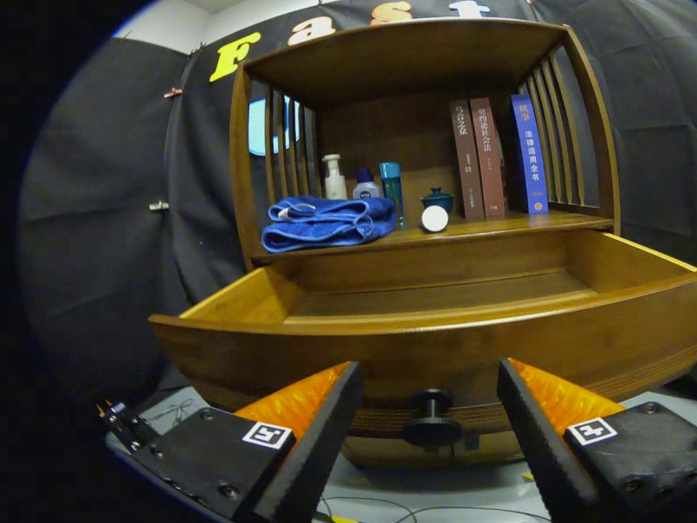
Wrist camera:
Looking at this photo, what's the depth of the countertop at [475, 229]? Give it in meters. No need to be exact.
Roughly 0.34 m.
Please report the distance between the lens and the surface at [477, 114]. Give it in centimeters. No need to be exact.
Its depth is about 42 cm.
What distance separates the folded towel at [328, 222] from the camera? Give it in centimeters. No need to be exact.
Around 38 cm.
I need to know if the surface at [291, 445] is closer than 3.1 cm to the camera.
No.
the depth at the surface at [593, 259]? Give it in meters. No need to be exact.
Roughly 0.28 m from the viewpoint.
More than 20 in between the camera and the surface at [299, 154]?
Yes.
